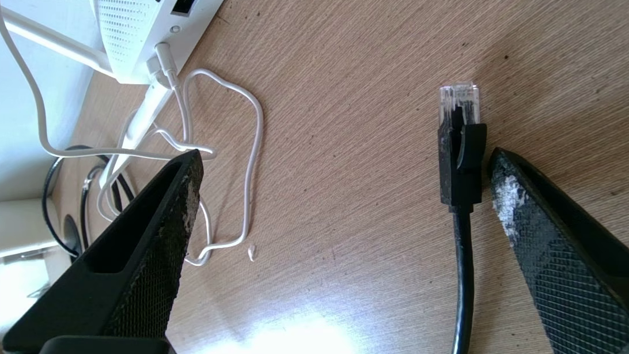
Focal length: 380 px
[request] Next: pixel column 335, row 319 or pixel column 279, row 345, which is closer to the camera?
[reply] pixel column 335, row 319
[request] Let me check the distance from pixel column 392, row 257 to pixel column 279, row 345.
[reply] 10.8 cm
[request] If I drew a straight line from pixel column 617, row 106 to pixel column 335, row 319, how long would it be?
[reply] 14.8 cm
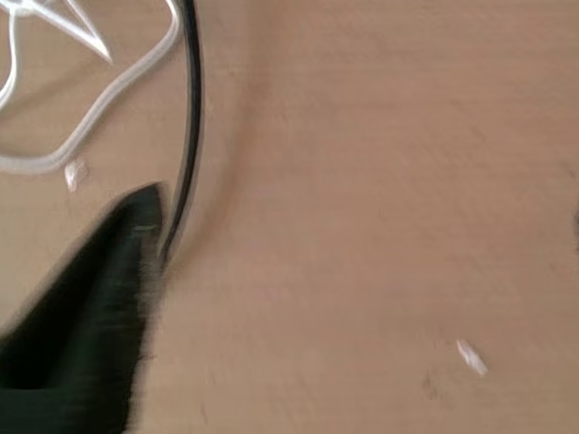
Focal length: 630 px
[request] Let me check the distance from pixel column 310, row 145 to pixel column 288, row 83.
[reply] 2.9 cm
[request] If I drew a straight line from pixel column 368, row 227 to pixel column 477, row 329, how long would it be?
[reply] 6.7 cm
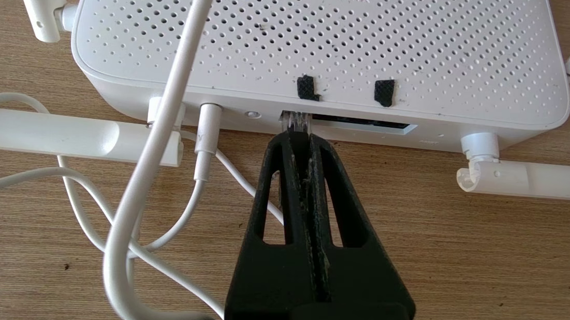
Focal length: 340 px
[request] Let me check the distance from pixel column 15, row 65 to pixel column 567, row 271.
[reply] 27.4 cm
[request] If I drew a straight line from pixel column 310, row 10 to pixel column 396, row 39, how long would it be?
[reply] 3.7 cm
